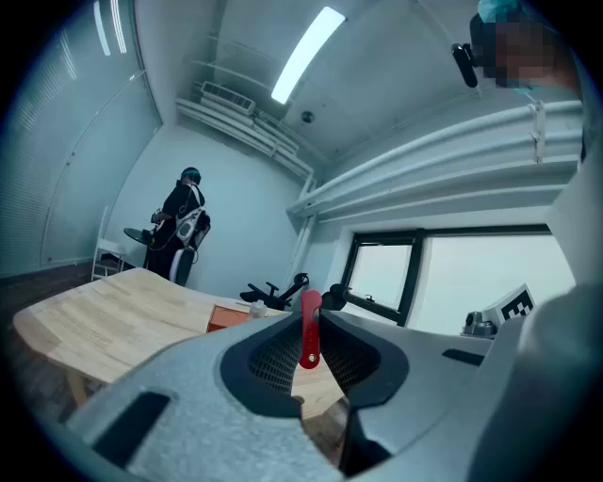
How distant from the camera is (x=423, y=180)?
0.944 meters

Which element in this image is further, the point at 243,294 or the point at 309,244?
the point at 309,244

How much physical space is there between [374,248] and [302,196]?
135.2 cm

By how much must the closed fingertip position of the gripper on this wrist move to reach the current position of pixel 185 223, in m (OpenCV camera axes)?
(-1.038, -0.203, 0.901)

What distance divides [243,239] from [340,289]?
166.6 cm

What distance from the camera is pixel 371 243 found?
5.748 feet

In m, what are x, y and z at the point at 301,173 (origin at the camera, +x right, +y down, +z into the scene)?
(-0.057, -1.235, 2.466)

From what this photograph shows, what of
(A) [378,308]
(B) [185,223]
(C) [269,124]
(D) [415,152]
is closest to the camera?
(D) [415,152]

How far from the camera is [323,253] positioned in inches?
80.47

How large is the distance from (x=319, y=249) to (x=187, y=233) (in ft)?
5.510

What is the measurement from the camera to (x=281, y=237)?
255.2 centimetres

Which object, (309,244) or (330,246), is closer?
(330,246)

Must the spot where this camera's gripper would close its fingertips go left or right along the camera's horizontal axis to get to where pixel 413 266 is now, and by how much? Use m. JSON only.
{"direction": "right", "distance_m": 1.009}

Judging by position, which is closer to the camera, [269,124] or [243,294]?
[243,294]

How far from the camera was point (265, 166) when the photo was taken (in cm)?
241.5

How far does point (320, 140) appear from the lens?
7.376 feet

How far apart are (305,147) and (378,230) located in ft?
6.750

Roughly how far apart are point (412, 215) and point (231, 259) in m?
2.443

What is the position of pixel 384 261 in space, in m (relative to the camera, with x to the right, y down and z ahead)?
(0.926, 0.237, 1.525)

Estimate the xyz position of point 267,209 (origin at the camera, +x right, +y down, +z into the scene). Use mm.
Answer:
(-668, -556, 2430)

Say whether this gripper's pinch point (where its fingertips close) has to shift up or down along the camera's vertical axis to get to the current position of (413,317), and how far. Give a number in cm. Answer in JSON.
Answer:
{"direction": "down", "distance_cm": 63.4}

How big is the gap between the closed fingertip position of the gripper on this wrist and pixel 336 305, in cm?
139.4

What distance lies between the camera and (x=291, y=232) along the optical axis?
2656 mm

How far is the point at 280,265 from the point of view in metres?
2.517

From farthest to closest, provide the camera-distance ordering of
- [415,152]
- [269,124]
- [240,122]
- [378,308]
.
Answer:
[269,124], [240,122], [378,308], [415,152]

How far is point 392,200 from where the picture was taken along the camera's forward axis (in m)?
1.368

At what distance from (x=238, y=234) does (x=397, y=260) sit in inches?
88.18
